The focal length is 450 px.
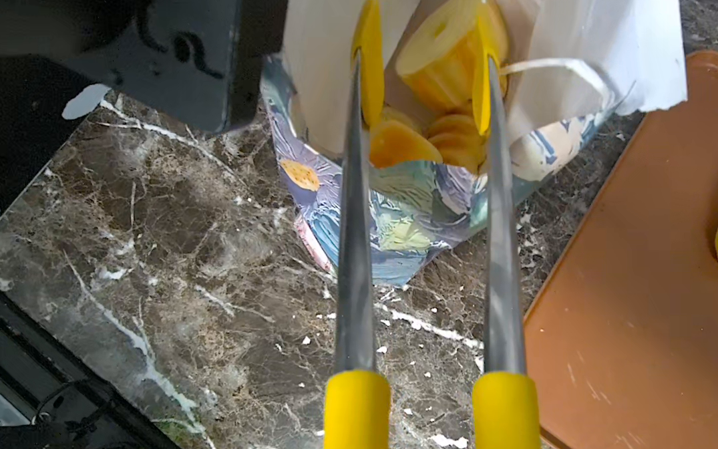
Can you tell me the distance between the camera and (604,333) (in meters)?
0.355

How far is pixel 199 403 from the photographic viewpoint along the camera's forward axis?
1.346 ft

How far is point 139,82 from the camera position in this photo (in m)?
0.127

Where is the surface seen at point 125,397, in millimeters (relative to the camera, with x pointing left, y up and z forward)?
(204, -146, 425)

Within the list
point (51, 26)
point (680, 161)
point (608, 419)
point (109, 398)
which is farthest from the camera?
point (109, 398)

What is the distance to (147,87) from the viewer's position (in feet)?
0.415

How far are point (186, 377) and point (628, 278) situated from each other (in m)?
0.403

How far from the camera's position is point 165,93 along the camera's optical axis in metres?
0.125

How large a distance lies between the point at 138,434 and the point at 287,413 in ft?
0.430

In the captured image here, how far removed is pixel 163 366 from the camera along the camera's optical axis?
427 mm

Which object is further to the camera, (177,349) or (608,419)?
(177,349)

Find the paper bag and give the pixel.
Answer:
(397,212)

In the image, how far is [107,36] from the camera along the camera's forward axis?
0.121 m

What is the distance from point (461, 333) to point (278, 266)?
0.179 m

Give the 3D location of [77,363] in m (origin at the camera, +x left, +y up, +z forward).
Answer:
(0.252, -0.121, 0.445)

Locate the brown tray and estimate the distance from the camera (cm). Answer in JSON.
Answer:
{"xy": [696, 365], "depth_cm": 33.2}

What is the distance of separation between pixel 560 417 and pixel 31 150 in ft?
1.968

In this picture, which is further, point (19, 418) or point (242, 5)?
point (19, 418)

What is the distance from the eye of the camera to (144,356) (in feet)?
1.422
